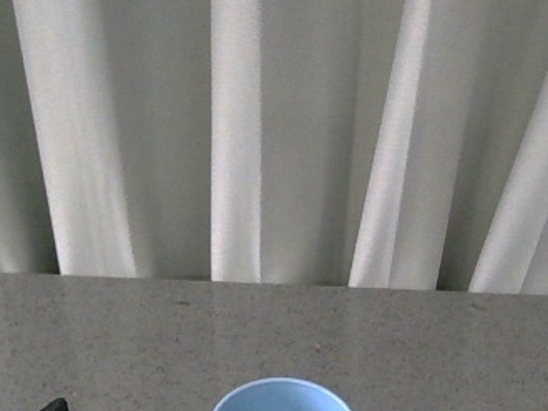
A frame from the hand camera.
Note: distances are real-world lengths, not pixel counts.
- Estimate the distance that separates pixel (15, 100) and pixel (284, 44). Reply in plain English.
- As the crow flies, pixel (15, 100) to pixel (284, 44) is 246 mm.
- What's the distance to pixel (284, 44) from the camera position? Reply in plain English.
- The image puts pixel (284, 44) at a depth of 535 mm.
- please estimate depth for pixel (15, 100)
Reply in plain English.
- The scene depth at pixel (15, 100) is 597 mm.
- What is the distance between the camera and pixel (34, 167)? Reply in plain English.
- Pixel (34, 167) is at a depth of 631 mm.
